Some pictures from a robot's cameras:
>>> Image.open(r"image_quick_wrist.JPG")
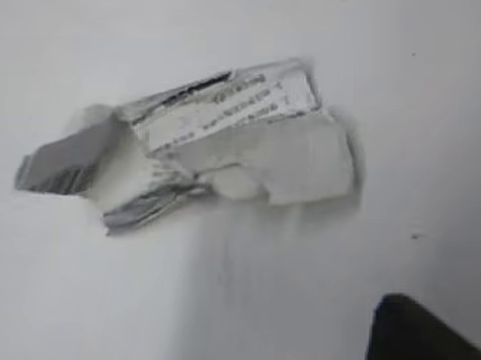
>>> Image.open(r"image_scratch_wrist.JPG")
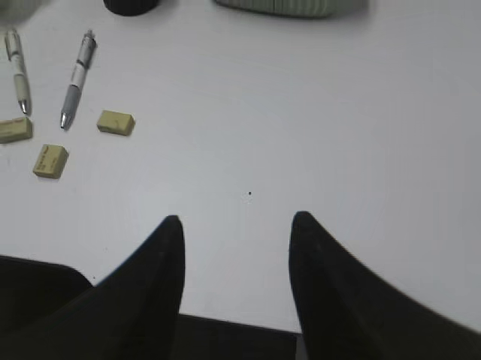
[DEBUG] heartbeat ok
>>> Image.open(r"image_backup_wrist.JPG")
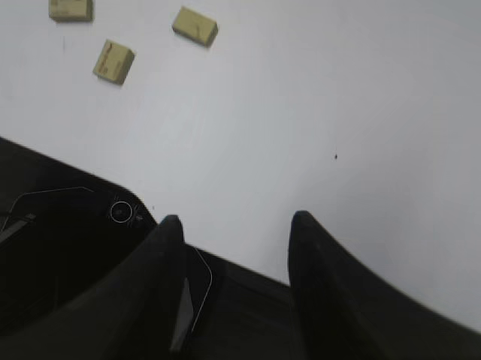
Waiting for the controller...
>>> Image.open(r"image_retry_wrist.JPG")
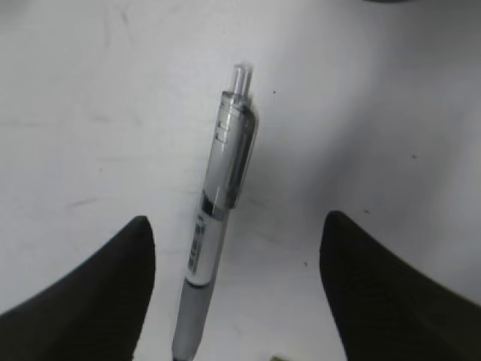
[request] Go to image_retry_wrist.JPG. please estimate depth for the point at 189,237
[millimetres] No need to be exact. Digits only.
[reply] 170
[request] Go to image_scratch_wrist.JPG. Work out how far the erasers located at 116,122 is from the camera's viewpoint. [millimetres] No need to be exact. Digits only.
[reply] 385
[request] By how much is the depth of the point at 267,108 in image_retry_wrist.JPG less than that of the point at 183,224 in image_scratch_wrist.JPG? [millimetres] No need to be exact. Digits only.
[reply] 186
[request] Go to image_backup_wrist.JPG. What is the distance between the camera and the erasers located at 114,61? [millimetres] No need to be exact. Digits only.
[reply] 297
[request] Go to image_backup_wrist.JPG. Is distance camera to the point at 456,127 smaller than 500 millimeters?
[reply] yes
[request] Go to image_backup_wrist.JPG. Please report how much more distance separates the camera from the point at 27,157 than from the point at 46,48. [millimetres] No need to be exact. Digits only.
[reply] 675
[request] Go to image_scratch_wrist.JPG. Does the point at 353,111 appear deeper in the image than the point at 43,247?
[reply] yes
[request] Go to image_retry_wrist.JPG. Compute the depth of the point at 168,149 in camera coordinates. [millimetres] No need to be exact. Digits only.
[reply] 163
